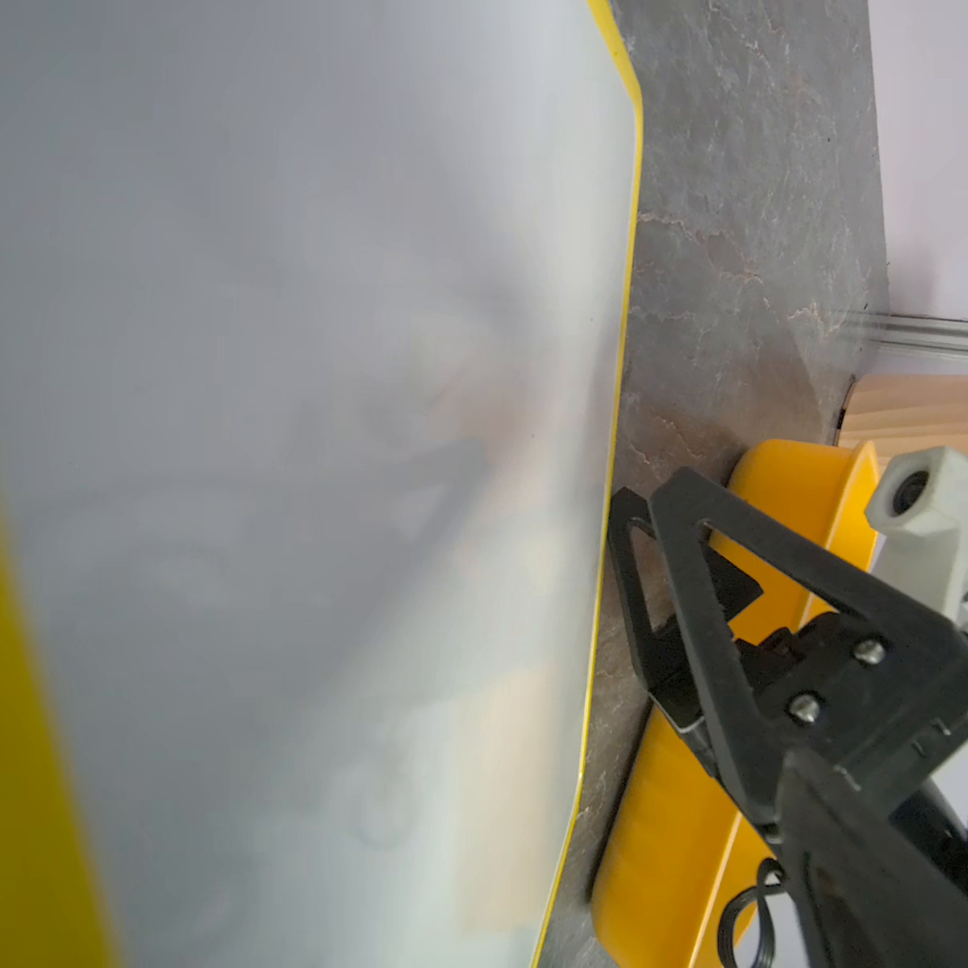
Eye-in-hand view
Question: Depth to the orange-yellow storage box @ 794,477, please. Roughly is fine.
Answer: 0.32 m

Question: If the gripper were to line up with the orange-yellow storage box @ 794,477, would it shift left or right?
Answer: right

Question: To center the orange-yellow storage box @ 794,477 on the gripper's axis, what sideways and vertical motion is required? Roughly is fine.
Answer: right by 0.15 m; down by 0.06 m

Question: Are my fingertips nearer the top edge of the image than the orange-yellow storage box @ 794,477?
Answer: no

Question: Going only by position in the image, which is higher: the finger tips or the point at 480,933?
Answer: the finger tips

